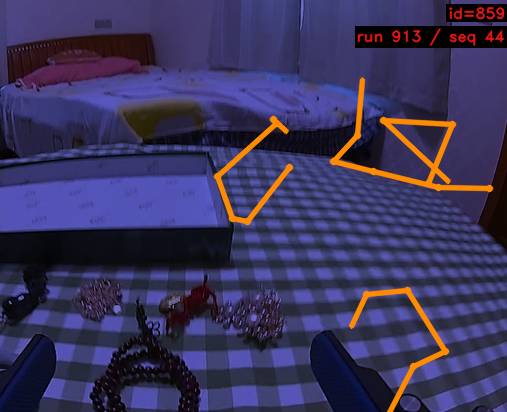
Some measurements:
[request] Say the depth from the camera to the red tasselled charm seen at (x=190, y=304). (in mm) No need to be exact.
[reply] 207 millimeters.
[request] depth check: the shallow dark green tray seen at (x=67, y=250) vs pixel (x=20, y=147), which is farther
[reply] Pixel (x=20, y=147).
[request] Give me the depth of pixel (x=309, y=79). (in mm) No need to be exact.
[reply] 1796 millimeters.
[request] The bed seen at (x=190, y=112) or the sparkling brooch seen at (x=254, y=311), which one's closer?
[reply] The sparkling brooch.
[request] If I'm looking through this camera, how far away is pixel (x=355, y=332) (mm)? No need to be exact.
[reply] 213 millimeters.
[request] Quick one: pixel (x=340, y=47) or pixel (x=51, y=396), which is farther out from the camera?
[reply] Pixel (x=340, y=47).
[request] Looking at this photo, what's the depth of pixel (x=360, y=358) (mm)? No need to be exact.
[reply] 191 millimeters.
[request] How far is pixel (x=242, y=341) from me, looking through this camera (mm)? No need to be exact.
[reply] 194 millimeters.
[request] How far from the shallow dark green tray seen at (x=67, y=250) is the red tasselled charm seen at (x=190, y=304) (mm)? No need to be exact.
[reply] 120 millimeters.
